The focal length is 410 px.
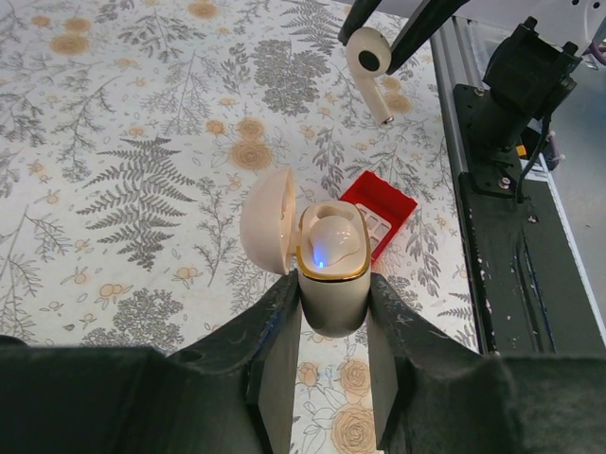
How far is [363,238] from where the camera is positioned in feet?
0.408

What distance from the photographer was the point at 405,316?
0.098 m

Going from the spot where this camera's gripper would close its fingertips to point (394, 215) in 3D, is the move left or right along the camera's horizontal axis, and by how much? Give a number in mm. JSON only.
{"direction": "right", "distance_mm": 84}

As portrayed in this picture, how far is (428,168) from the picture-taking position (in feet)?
1.570

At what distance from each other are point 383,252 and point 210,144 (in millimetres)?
218

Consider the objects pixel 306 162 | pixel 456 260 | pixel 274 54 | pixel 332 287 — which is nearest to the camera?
pixel 332 287

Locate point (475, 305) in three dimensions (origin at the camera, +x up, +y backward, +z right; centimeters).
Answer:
(-7.7, -38.5, 17.0)

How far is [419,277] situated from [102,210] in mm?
303

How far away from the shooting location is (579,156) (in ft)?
1.744

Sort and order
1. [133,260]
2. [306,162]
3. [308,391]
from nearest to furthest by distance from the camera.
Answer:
[308,391]
[133,260]
[306,162]

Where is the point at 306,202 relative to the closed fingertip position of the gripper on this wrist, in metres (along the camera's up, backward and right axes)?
(0.045, -0.274, -0.007)

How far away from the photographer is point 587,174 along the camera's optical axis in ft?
1.685

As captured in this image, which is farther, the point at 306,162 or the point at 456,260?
the point at 306,162

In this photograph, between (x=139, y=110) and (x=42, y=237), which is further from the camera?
(x=139, y=110)

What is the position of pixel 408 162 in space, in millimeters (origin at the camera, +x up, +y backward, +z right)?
(78, -479, 127)

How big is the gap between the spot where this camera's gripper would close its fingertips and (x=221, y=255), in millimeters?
242

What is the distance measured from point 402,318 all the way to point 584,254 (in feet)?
1.472

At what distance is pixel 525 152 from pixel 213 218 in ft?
1.384

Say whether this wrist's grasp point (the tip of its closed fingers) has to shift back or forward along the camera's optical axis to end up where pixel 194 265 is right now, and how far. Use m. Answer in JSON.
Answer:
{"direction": "forward", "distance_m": 0.218}

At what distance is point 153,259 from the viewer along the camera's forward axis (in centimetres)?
36.5

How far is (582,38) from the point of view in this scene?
14.43 inches

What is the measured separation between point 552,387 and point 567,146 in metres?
0.636

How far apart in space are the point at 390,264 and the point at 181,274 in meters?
0.193

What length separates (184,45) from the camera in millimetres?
537

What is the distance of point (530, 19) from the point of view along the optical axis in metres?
0.388

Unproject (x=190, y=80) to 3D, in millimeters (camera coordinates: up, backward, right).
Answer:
(175, -502, -133)
